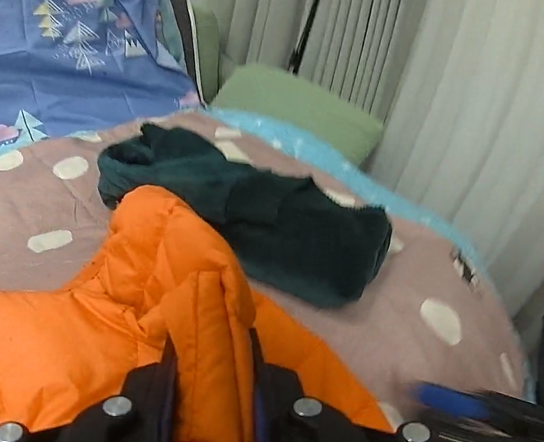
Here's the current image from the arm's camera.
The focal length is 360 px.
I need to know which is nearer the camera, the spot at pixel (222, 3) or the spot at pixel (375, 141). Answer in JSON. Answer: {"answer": "spot at pixel (375, 141)"}
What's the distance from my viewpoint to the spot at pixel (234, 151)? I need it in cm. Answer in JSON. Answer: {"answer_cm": 75.3}
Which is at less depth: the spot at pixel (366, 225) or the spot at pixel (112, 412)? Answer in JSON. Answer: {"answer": "spot at pixel (112, 412)"}
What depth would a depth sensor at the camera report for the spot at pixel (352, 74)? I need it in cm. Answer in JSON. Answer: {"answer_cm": 104.5}
